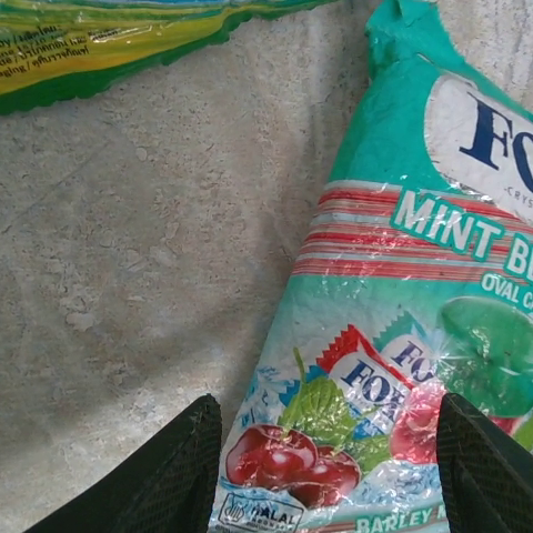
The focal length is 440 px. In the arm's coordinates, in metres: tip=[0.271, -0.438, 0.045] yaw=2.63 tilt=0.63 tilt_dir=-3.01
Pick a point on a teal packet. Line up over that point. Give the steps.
Teal packet: at (453, 265)
Going straight down, the gripper lands at: (299, 395)
Offset right in the image ≈ 0.042 m
Offset up in the image ≈ 0.031 m
Image right, in the arm's axes = (cos(yaw), sin(yaw)) = (cos(2.63), sin(2.63)) = (-0.872, 0.490)
Image up, in the arm's axes = (-sin(yaw), cos(yaw)) = (-0.490, -0.872)
Move = offset right × image right + offset up × image up = 0.042 × (-0.872, 0.490) + 0.031 × (-0.490, -0.872) = (-0.052, -0.006) m
Target = tip + move = (0.271, -0.438) + (-0.052, -0.006) = (0.219, -0.444) m
Length of the move = √((-0.052)² + (-0.006)²) = 0.052 m
Already lined up (within 0.02 m)? 0.052 ≥ 0.02, so no
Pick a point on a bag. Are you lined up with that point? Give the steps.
Bag: at (39, 52)
Going straight down, the gripper lands at: (299, 395)
Offset right in the image ≈ -0.049 m
Offset up in the image ≈ 0.075 m
Image right, in the arm's axes = (cos(yaw), sin(yaw)) = (cos(2.63), sin(2.63)) = (-0.872, 0.490)
Image up, in the arm's axes = (-sin(yaw), cos(yaw)) = (-0.490, -0.872)
Move = offset right × image right + offset up × image up = -0.049 × (-0.872, 0.490) + 0.075 × (-0.490, -0.872) = (0.006, -0.089) m
Target = tip + move = (0.271, -0.438) + (0.006, -0.089) = (0.277, -0.527) m
Length of the move = √(0.006² + (-0.089)²) = 0.089 m
Lined up (within 0.02 m)? 0.089 ≥ 0.02, so no
